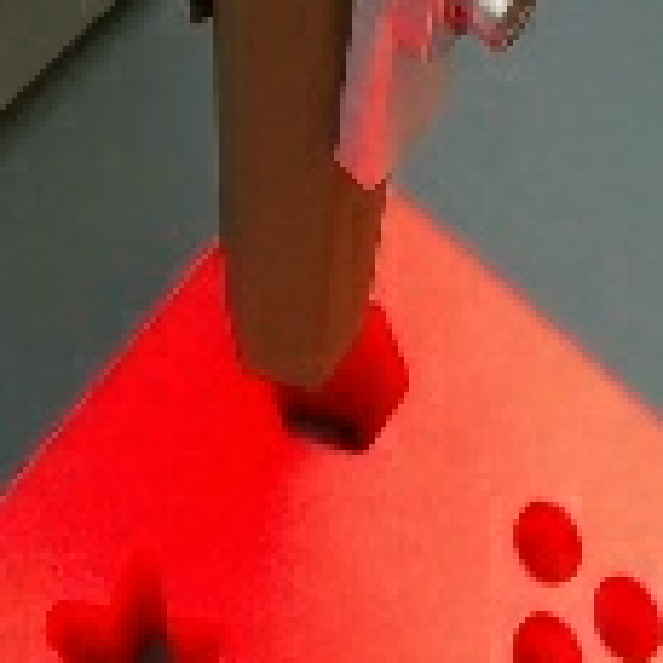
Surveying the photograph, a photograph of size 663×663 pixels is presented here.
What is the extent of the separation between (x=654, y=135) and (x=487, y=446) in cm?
15.8

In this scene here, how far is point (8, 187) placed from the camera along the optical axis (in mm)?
293

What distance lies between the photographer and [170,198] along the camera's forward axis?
0.980 feet

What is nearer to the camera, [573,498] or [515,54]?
[573,498]

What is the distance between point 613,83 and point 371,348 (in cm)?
15.9

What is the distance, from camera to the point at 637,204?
1.051 feet

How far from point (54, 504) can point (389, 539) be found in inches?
2.96

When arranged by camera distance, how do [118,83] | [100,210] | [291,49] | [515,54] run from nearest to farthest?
[291,49] → [100,210] → [118,83] → [515,54]

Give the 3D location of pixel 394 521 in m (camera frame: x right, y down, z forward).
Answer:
(0.014, 0.032, 0.210)

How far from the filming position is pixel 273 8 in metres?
0.121

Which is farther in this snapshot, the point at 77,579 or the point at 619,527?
the point at 619,527

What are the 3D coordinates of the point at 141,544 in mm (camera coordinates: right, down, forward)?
(-42, 35, 201)

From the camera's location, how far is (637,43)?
0.353 metres

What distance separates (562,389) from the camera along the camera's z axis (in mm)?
229

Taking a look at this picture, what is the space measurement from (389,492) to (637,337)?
4.83 inches

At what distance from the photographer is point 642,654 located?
0.214 metres

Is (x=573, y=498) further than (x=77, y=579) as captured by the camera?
Yes

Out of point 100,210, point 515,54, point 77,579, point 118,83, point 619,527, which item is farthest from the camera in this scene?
point 515,54

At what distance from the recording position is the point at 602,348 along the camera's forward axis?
11.61 inches

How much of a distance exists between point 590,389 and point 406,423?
0.047 meters

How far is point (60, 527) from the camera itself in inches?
7.85

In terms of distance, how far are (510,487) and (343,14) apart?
0.120 metres

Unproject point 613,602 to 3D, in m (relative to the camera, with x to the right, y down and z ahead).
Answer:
(0.063, 0.045, 0.215)
